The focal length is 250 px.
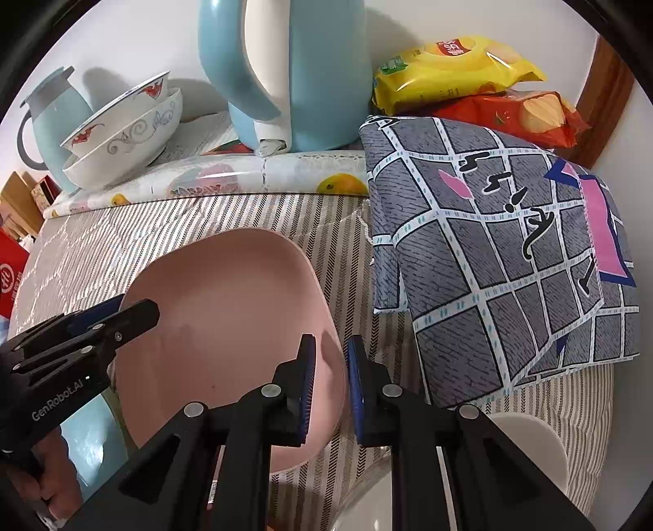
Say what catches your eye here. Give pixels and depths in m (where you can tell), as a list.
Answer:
- grey checked cloth (510, 253): 0.122 m
- white plate (527, 441)
- blue jug (53, 119)

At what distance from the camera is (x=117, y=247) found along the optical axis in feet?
0.61

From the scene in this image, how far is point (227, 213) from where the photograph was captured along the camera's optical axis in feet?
0.63

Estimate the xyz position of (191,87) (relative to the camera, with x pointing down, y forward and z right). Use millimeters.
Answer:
(-289, 252, -212)

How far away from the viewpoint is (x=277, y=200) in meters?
0.20

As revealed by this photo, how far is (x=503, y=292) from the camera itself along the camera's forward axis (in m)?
0.10

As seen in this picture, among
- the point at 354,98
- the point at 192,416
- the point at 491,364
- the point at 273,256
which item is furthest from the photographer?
the point at 354,98

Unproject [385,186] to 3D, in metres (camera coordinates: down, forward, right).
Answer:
(-0.050, 0.128, 0.029)

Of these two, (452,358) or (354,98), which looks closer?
(452,358)

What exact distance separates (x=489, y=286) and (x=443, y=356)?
0.04 metres

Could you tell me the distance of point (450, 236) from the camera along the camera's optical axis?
104mm

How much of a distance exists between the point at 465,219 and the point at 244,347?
0.15m

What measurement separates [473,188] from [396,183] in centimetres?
5.5

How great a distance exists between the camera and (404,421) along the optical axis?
0.06m

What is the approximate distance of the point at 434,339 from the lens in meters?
0.10

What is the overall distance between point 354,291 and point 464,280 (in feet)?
0.25

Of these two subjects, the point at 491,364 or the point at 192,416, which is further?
the point at 491,364

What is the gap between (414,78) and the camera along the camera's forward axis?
168 millimetres
